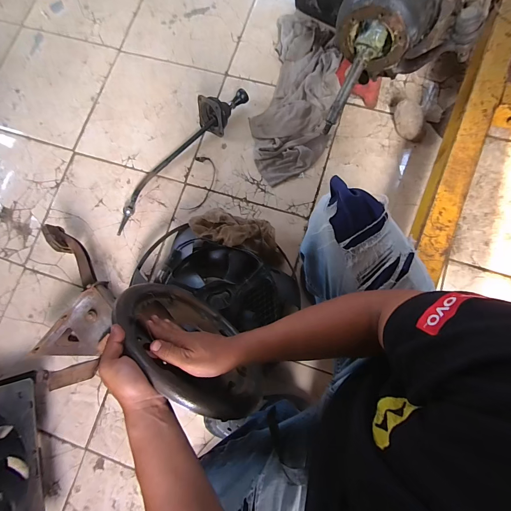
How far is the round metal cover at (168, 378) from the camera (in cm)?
50.0
